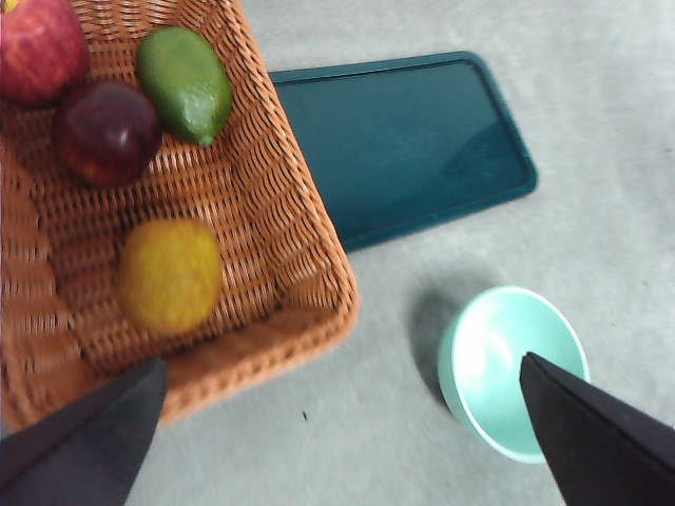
the golden fruit at (170, 275)/the basket at (286, 227) farther from lens: basket
the surface at (264, 465)/the surface at (620, 453) closer to camera: surface at (620, 453)
depth at the surface at (130, 201) (cm): 32
the surface at (185, 56) z-depth (cm): 31
